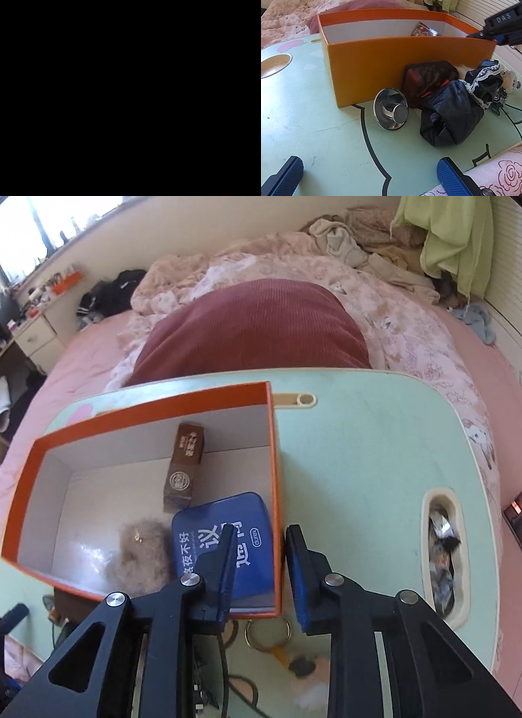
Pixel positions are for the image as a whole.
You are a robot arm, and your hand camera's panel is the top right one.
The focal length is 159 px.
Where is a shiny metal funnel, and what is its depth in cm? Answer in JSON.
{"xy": [391, 110], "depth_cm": 13.6}
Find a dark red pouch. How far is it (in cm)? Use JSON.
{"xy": [429, 79], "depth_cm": 13.2}
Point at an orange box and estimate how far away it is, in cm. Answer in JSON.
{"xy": [396, 64], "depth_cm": 13.9}
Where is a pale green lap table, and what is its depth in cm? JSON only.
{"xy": [280, 120], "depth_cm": 14.4}
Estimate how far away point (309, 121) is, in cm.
14.5
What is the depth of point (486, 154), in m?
0.121
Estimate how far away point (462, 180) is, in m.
0.074
